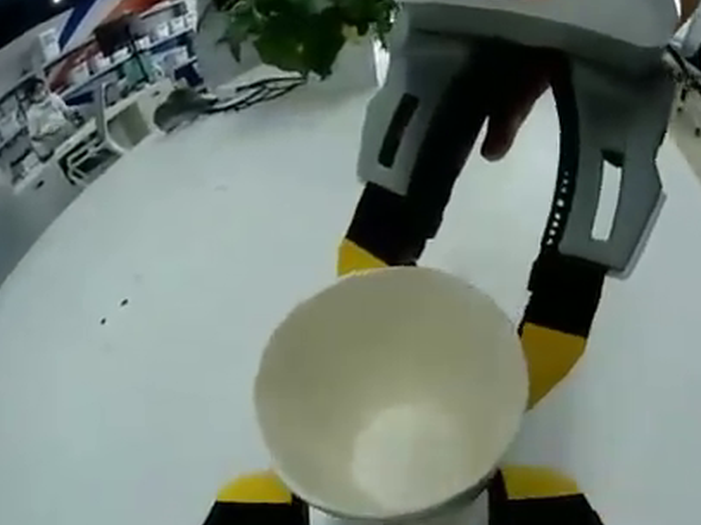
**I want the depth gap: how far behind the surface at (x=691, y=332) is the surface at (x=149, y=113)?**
By about 220.8 centimeters.

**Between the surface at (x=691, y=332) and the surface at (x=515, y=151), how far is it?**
Roughly 27.7 centimeters in a straight line.

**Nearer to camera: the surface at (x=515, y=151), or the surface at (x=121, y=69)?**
The surface at (x=515, y=151), by the look of it.

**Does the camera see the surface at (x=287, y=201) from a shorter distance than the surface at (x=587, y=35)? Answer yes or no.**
no

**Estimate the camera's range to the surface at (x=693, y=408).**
I'd say 13.6 centimeters.

